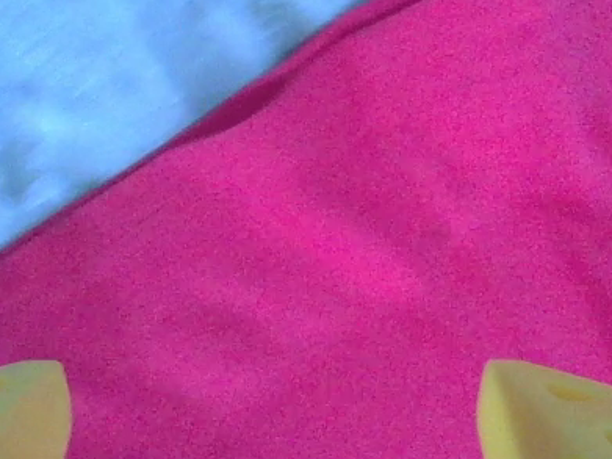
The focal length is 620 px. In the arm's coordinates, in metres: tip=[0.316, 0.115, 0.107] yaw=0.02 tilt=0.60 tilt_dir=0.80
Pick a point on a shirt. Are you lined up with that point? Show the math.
Shirt: pixel (429, 259)
Where the gripper would land if lowered straight down: (132, 273)
Gap right in the image ≈ 0.109 m
Gap up in the image ≈ -0.005 m (as if seen from straight overhead; perspective puts the point's pixel above the landing spot)
Image right, in the arm's axes = (cos(yaw), sin(yaw)) = (cos(0.02), sin(0.02)) = (1.000, 0.020)
Image up, in the arm's axes = (-sin(yaw), cos(yaw)) = (-0.020, 1.000)
Move = gap right * image right + gap up * image up = 0.109 * (1.000, 0.020) + (-0.005) * (-0.020, 1.000) = (0.109, -0.003) m
Goal = tip + move = (0.316, 0.115) + (0.109, -0.003) = (0.425, 0.112) m
Length of the move = sqrt(0.109^2 + (-0.003)^2) = 0.109 m
Lined up (within 0.02 m)? 0.109 >= 0.02, so no
